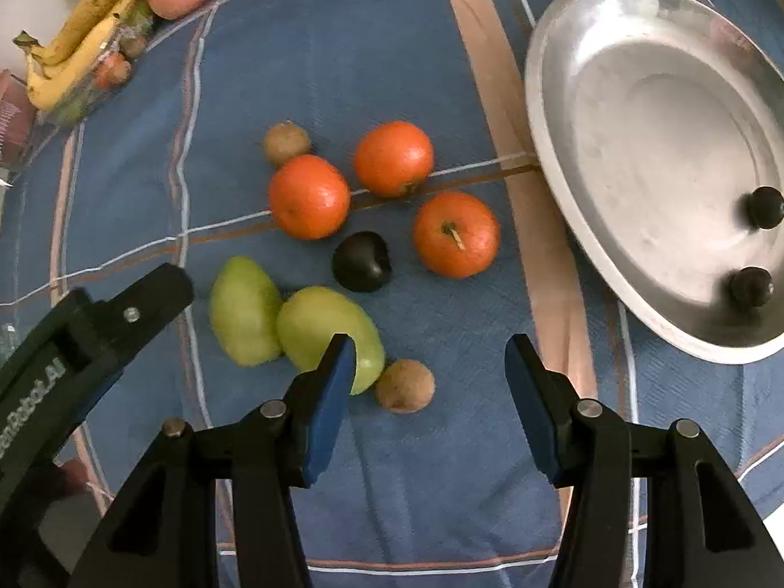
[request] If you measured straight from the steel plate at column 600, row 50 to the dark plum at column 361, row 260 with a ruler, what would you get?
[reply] I'd say 0.185 m.
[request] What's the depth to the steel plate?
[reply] Roughly 0.168 m from the viewpoint.
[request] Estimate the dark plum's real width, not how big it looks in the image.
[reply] Around 0.027 m, I'd say.
